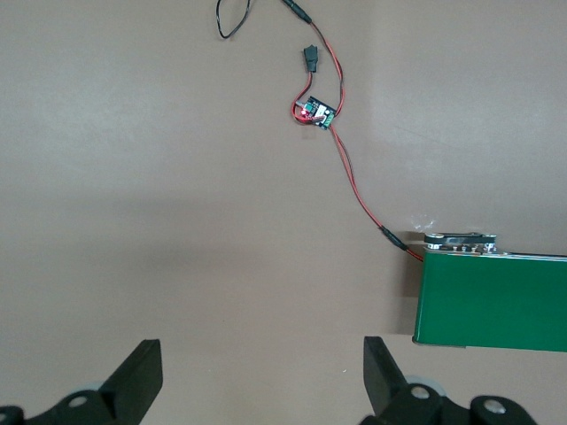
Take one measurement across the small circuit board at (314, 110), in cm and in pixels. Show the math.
True span: about 5.2 cm
Opposite edges: (303, 104), (331, 120)
Span in pixels = sqrt((331 - 303)^2 + (120 - 104)^2) = 32 px
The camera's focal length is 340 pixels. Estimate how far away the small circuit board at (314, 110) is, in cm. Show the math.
Distance = focal length * true span / span in pixels = 340 * 5.2 / 32 = 55.2 cm
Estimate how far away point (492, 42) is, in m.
0.527
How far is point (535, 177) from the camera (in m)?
0.562
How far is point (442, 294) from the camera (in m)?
0.532
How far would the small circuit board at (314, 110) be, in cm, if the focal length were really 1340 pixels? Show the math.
Distance = focal length * true span / span in pixels = 1340 * 5.2 / 32 = 217.8 cm
